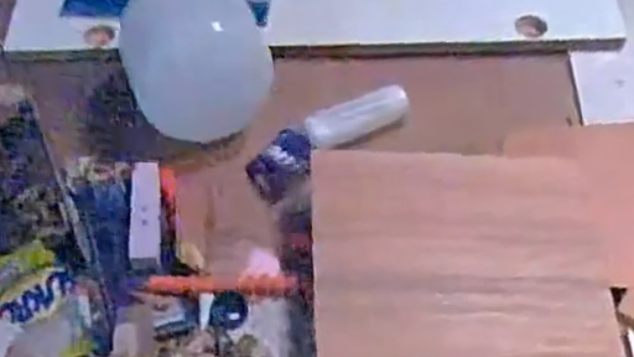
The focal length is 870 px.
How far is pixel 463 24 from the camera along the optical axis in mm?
968

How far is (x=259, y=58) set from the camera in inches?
32.39

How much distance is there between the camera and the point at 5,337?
27.96 inches

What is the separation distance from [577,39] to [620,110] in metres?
0.102

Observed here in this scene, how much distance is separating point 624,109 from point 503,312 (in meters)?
0.305

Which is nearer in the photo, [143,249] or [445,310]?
[445,310]

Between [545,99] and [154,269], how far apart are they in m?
0.436

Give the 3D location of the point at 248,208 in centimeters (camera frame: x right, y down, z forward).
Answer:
(-6.3, 2.8, 79.9)

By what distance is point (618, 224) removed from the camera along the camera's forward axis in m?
0.764

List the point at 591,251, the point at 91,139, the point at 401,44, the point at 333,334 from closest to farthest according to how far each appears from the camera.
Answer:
the point at 333,334, the point at 591,251, the point at 91,139, the point at 401,44

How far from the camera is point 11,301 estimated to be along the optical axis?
0.729 meters

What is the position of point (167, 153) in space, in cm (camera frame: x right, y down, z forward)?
(-14.5, -2.4, 84.5)

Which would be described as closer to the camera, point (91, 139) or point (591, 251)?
point (591, 251)

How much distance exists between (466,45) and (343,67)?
0.139 meters

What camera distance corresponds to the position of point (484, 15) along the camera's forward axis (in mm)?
975

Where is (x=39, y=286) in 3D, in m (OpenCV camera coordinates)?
(-0.238, 0.093, 0.736)

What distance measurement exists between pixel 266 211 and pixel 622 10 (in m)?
0.467

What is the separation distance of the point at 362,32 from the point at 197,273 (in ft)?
1.149

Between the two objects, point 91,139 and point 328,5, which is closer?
point 91,139

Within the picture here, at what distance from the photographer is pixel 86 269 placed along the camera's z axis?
74.0 centimetres

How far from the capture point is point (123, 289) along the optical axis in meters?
0.732

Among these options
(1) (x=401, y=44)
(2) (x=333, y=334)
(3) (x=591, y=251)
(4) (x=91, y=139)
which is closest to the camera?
(2) (x=333, y=334)

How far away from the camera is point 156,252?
763 millimetres
